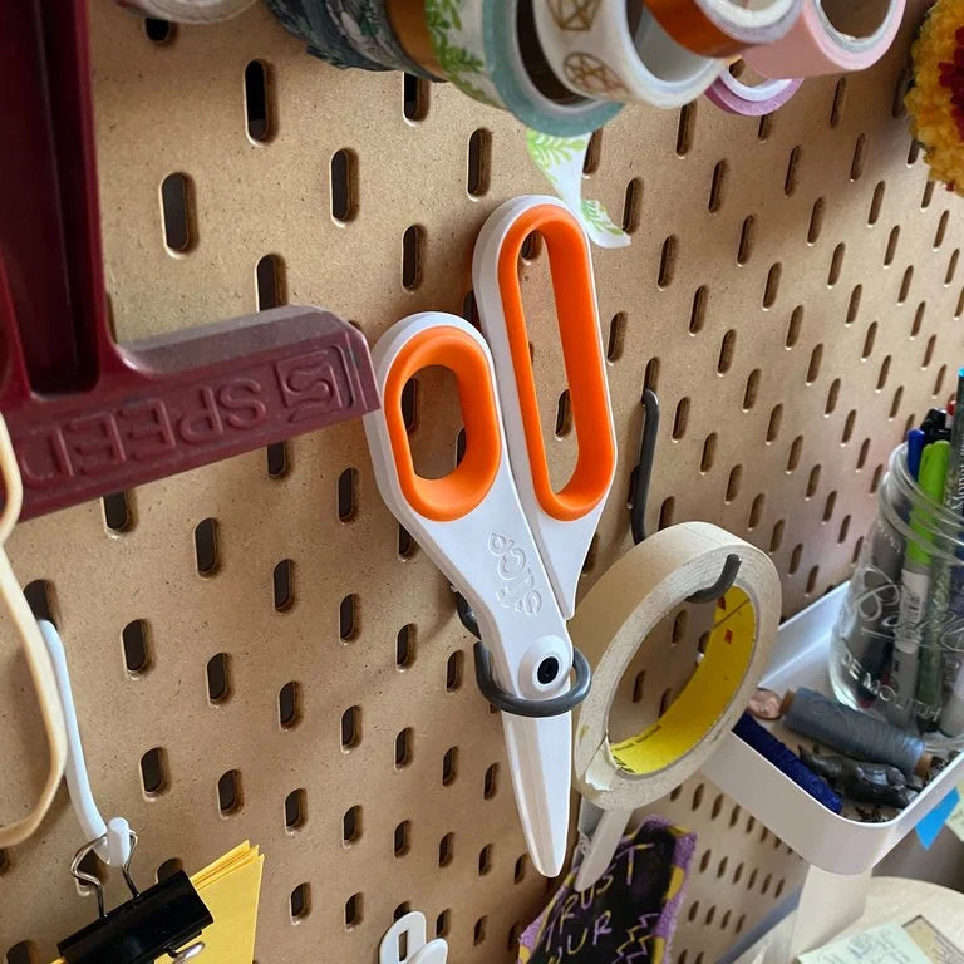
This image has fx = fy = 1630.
Which is further off, the orange scissor handle at pixel x=574, y=360 or the spool of thread at pixel x=854, y=732? Answer in a sentence. Answer: Of the orange scissor handle at pixel x=574, y=360 and the spool of thread at pixel x=854, y=732, the one farther from the camera is the spool of thread.
Which is further off, the scissors at pixel x=510, y=492 or the surface at x=733, y=555? Answer in a sentence. Answer: Of the scissors at pixel x=510, y=492 and the surface at x=733, y=555, the one farther from the camera is the surface at x=733, y=555.
Which is further off, the surface at x=872, y=797 or the surface at x=531, y=768? Answer in a sentence. Answer: Of the surface at x=872, y=797 and the surface at x=531, y=768, the one farther from the camera is the surface at x=872, y=797.
Find the depth of the surface at x=814, y=173. Answer in a sentence. Answer: The surface at x=814, y=173 has a depth from the camera of 56.2cm.
Next, the distance between the orange scissor handle at pixel x=574, y=360 and the spool of thread at pixel x=854, y=732. Answer in a sentence. Answer: The direct distance between the orange scissor handle at pixel x=574, y=360 and the spool of thread at pixel x=854, y=732 works out to 23.3cm.
For the log: distance between the scissors at pixel x=510, y=492 and the surface at x=733, y=555? Answer in a sentence. Answer: The scissors at pixel x=510, y=492 and the surface at x=733, y=555 sit about 12.2cm from each other.
